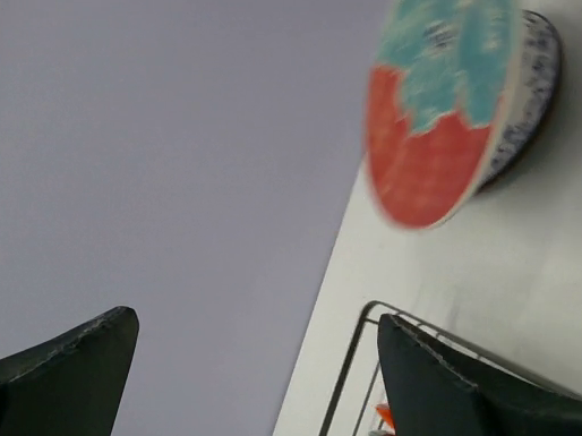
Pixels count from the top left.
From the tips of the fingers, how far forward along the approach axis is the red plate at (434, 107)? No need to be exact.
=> 11 inches
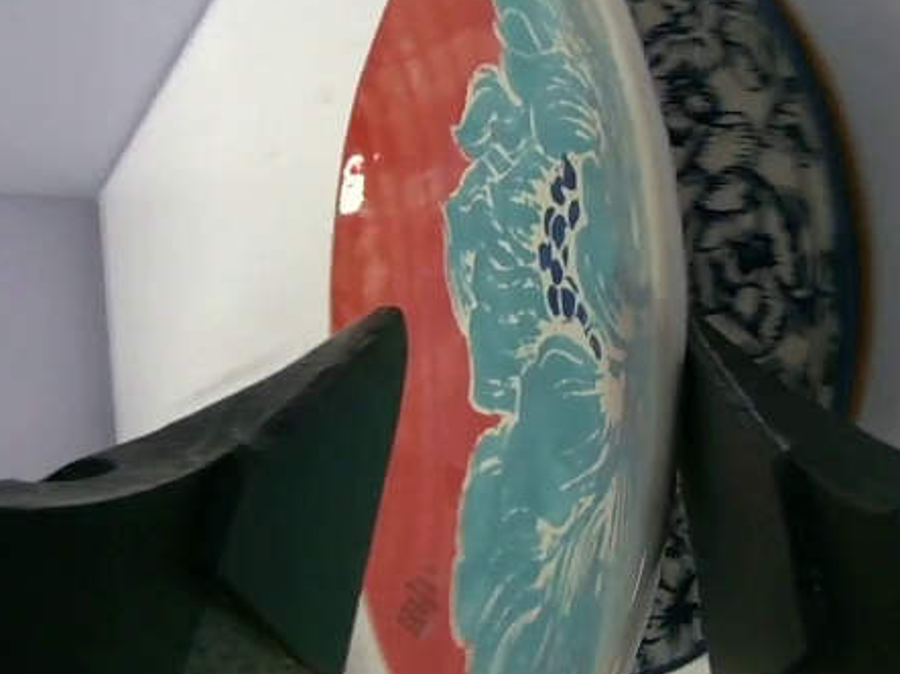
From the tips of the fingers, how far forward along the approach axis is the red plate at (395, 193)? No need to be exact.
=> 3 inches
